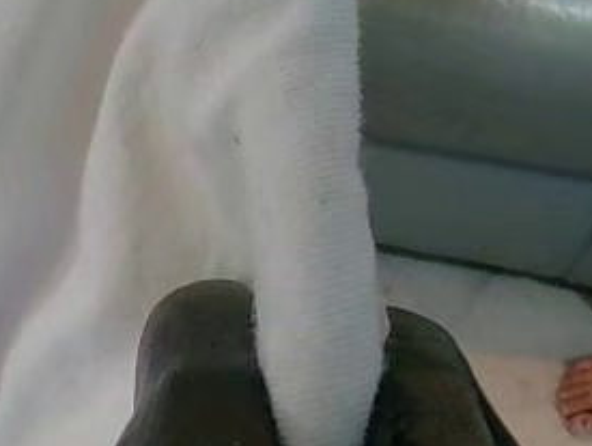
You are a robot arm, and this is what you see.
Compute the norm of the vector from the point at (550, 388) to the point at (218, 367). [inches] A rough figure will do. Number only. 43
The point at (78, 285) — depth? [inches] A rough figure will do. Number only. 4
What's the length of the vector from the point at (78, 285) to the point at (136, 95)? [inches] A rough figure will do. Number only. 1
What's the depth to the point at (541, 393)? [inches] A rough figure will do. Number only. 43
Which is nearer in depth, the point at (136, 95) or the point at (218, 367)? point at (218, 367)
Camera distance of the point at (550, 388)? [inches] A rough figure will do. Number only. 43
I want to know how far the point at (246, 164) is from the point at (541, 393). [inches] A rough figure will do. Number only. 43
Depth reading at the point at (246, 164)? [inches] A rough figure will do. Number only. 3
